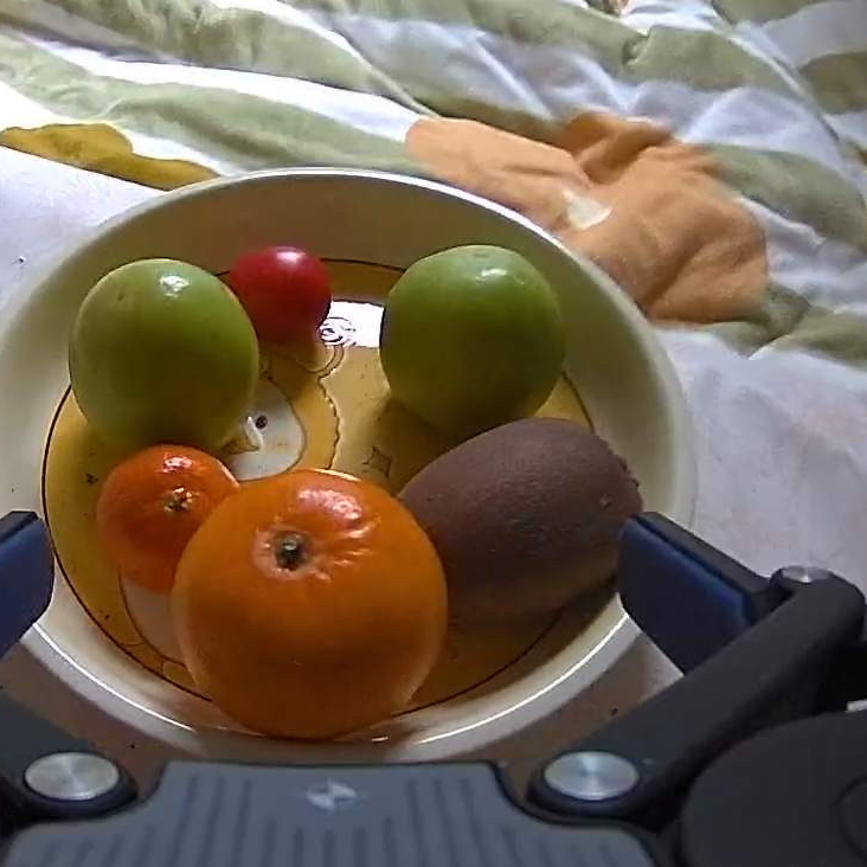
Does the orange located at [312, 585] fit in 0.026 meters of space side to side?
no
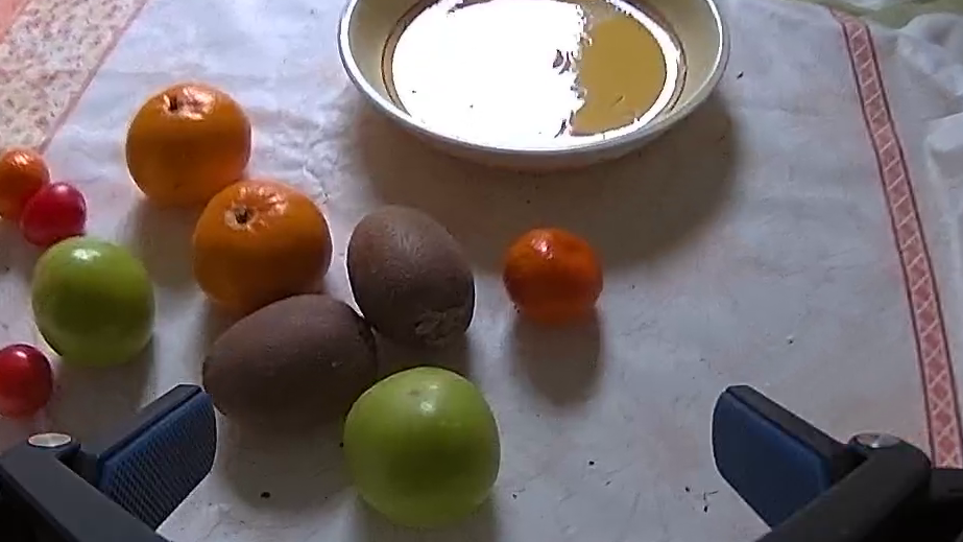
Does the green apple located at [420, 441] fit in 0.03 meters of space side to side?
no
